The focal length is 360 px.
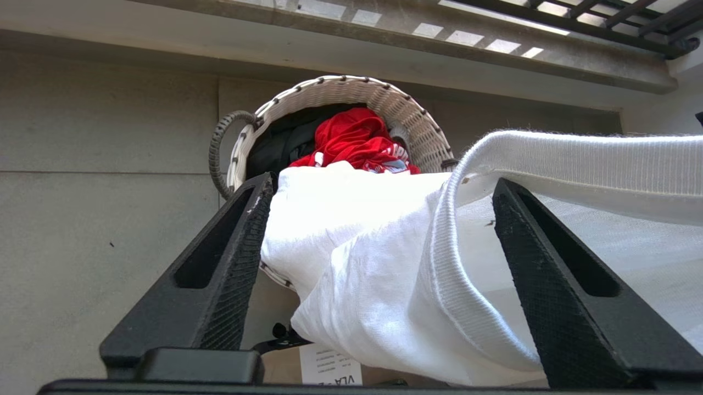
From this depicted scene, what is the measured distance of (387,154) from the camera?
0.618 meters

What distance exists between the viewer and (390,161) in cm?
62.3

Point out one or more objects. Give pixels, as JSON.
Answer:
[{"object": "white paper tag", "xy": [330, 367]}]
